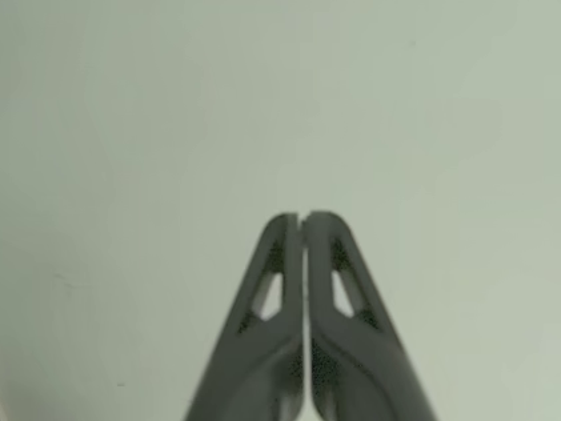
Which one's further back, the spot at x=19, y=36 or the spot at x=525, y=223?
A: the spot at x=19, y=36 B: the spot at x=525, y=223
B: the spot at x=525, y=223
Checking: how far is the spot at x=320, y=73 from my camera right now?
A: 648 millimetres B: 295 millimetres C: 134 millimetres
A: 648 millimetres
From this vantage point, how far off is the spot at x=77, y=199?
A: 1160 millimetres B: 741 millimetres
B: 741 millimetres
The spot at x=521, y=235 — depth?
A: 349 millimetres B: 744 millimetres
B: 744 millimetres
Need to know the nearer one: the spot at x=81, y=343 or the spot at x=277, y=85.
A: the spot at x=81, y=343 B: the spot at x=277, y=85
B: the spot at x=277, y=85
